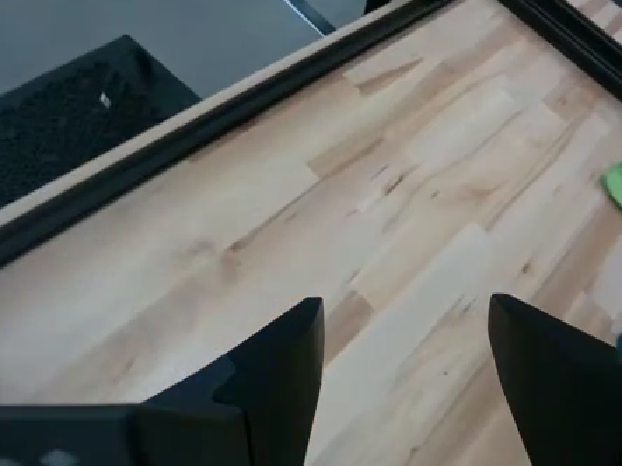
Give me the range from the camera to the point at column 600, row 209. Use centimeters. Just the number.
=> 48.6
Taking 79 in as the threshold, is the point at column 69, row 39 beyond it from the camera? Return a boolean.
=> false
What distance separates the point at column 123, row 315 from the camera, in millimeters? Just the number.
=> 369
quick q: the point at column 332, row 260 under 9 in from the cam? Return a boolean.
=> false
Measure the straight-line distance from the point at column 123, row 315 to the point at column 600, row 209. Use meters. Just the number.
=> 0.499
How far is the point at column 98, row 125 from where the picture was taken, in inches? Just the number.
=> 29.5
